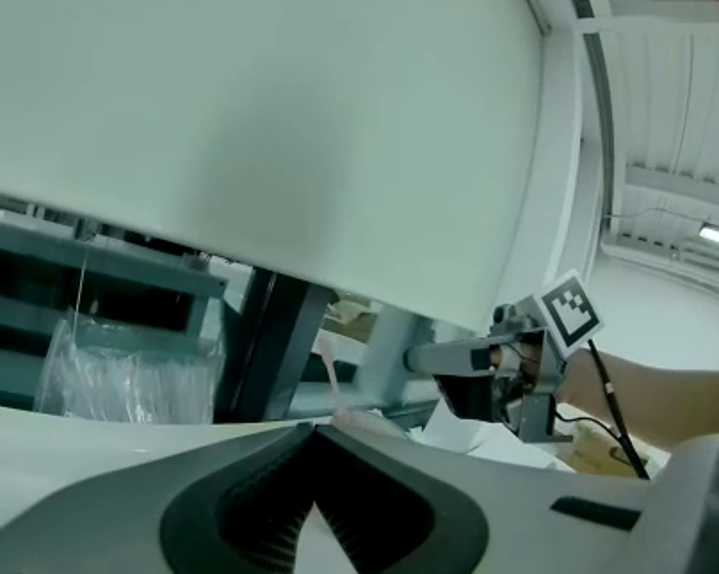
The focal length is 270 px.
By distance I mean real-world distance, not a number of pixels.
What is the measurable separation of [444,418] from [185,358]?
1023 millimetres

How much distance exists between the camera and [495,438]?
1.15 meters

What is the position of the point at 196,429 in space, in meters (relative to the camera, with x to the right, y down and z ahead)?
(-0.133, 0.121, 0.181)

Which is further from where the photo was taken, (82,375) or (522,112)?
(522,112)

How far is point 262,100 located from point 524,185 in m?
1.11

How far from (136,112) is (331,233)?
1.065ft

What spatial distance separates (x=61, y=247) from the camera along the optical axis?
49.2 cm

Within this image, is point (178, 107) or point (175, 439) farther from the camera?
point (178, 107)

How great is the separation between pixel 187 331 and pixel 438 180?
94.3cm

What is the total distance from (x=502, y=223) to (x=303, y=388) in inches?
41.74

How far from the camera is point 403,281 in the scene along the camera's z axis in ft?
2.01

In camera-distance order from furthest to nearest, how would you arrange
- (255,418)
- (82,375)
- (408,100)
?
(255,418), (408,100), (82,375)

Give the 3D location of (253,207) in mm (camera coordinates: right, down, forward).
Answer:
(-141, -111, 338)

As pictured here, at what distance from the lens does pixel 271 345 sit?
1.790 feet

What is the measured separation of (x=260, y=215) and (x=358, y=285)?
0.23m

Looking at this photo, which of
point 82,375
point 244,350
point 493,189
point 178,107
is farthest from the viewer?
point 493,189

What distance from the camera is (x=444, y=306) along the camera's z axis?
78.2 cm

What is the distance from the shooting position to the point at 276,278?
58.1 centimetres

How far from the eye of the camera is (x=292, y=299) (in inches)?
20.65

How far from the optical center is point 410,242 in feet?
1.94

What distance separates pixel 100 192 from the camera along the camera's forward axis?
205 millimetres

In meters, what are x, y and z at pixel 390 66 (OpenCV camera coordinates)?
(0.073, -0.414, 0.435)

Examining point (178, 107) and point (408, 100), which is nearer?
point (178, 107)
